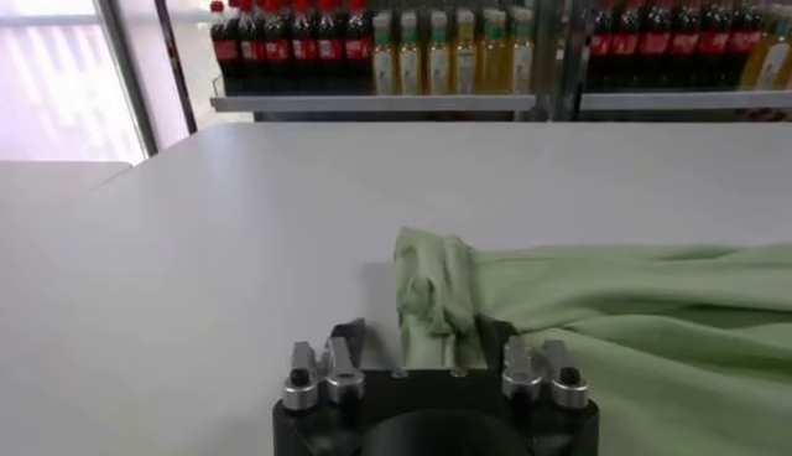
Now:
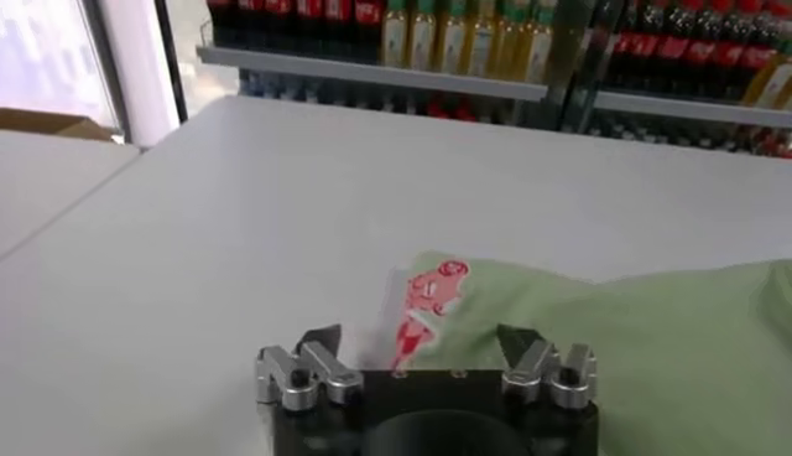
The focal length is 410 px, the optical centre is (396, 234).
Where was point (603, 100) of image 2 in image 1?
[590, 102]
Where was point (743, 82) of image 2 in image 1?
[736, 67]
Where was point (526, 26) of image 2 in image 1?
[506, 42]
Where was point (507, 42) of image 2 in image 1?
[491, 59]
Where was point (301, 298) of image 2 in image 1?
[247, 265]
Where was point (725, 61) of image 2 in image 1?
[712, 49]
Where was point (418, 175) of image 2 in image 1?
[376, 170]
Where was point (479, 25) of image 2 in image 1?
[461, 47]
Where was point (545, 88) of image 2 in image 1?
[533, 97]
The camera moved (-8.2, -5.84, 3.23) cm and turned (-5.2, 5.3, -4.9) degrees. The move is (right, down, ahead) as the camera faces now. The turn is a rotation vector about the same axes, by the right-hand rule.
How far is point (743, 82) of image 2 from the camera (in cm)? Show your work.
Same point in image 1: (736, 67)
Lens distortion: small
With the camera's turn undone = (736, 67) rotated by (5.2, -5.3, 4.9) degrees = (701, 63)
Shift in x = 701 − 743 = -42 px
Pixels from centre = 701 − 396 = 305 px
Depth = (focal length × move right − pixels from centre × move ahead) ÷ shift = (410 × (-8.2) − 305 × 3.23) ÷ (-42) = (-3362 − 985.15) ÷ (-42) = -4347.15 ÷ (-42) = 103.5 cm
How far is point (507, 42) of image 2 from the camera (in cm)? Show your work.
Same point in image 1: (491, 59)
Lens distortion: small
With the camera's turn undone = (491, 59) rotated by (5.2, -5.3, 4.9) degrees = (471, 25)
Shift in x = 471 − 507 = -36 px
Pixels from centre = 471 − 396 = 75 px
Depth = (focal length × move right − pixels from centre × move ahead) ÷ shift = (410 × (-8.2) − 75 × 3.23) ÷ (-36) = (-3362 − 242.25) ÷ (-36) = -3604.25 ÷ (-36) = 100.1 cm
